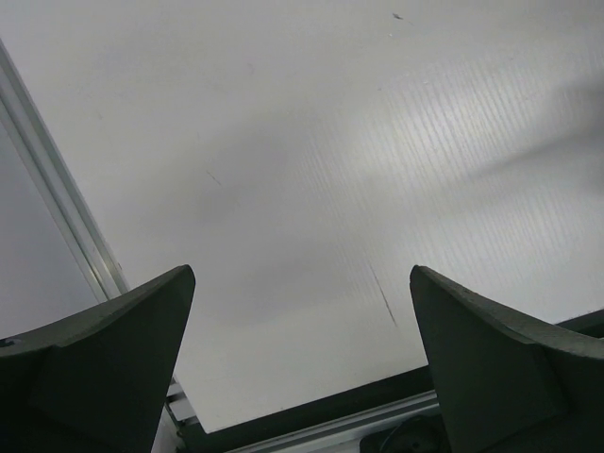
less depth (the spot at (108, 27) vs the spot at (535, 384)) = The spot at (535, 384).
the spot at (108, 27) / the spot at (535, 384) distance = 13.5 inches.
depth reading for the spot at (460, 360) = 4.1 inches.
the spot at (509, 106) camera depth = 10.5 inches.
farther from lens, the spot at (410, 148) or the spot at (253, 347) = The spot at (253, 347).
